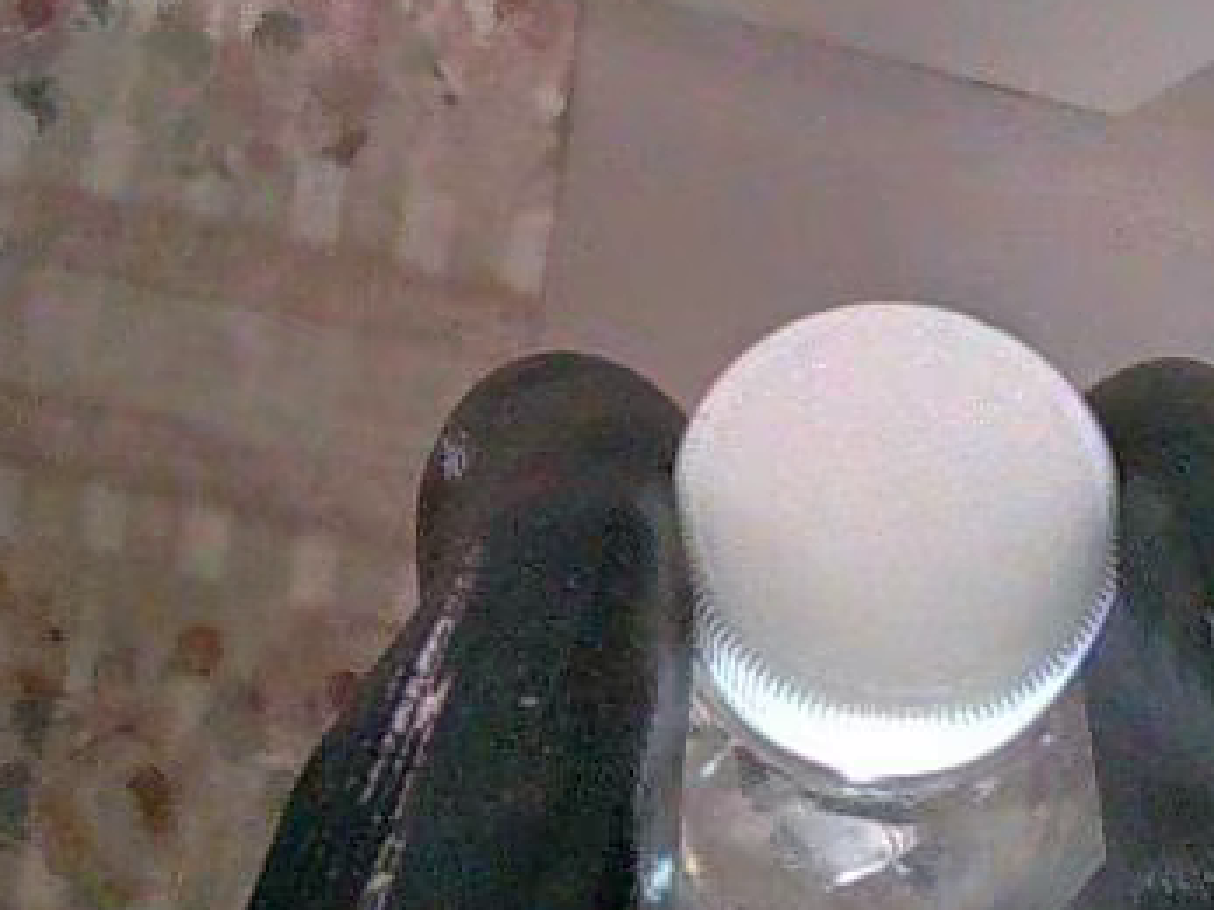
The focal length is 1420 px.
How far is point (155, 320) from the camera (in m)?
0.656
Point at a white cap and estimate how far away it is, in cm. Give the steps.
Pixel: (897, 491)
Opposite edges: (876, 307), (928, 770)
Apparent size = sqrt((928 - 876)^2 + (770 - 307)^2) = 466 px
Actual size: about 2.8 cm
Depth = focal length * actual size / apparent size = 1420 * 2.8 / 466 = 8.5 cm
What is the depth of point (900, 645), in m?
0.083
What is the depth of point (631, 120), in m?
0.631
